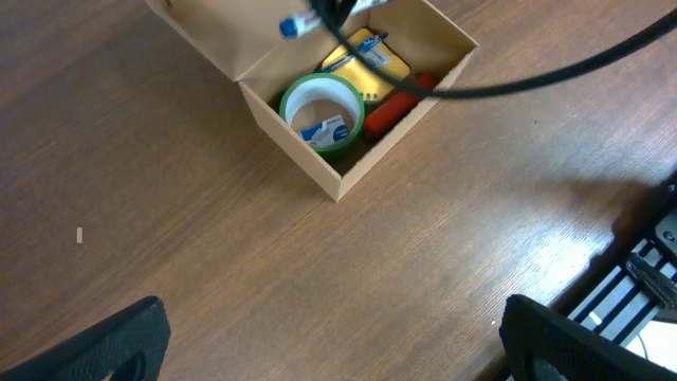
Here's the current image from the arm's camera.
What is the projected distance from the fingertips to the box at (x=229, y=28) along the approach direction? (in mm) 299
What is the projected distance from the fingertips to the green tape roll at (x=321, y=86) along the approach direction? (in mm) 326
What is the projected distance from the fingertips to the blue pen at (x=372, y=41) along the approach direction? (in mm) 370
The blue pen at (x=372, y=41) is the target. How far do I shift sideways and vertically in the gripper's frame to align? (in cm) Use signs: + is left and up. (-3.9, 5.2)
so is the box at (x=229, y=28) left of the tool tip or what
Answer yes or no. Yes.
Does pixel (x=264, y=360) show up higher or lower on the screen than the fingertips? Lower.
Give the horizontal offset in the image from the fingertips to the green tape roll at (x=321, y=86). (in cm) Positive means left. 2.1
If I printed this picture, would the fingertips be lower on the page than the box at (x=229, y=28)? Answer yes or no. Yes.
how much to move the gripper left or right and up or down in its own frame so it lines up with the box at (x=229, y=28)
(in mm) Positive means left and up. (108, 68)
